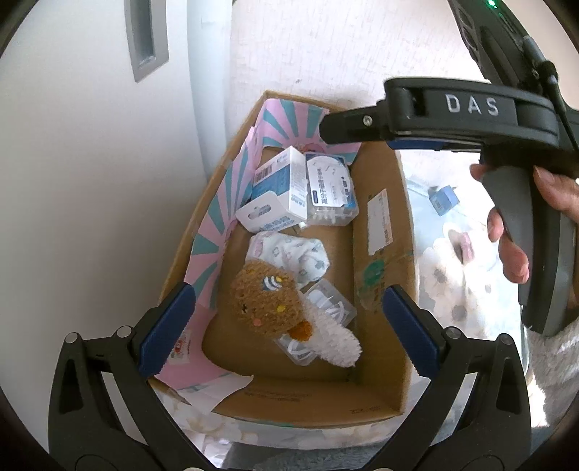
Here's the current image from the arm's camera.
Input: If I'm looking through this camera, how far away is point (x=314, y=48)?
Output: Around 19.5 cm.
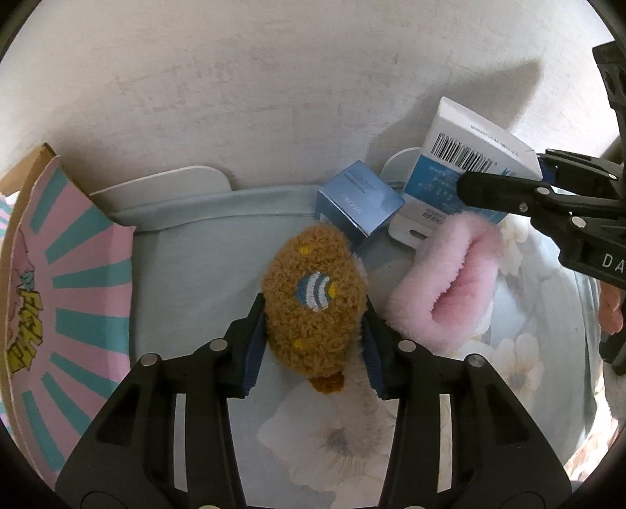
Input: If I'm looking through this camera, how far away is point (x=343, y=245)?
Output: Around 11.4 cm.
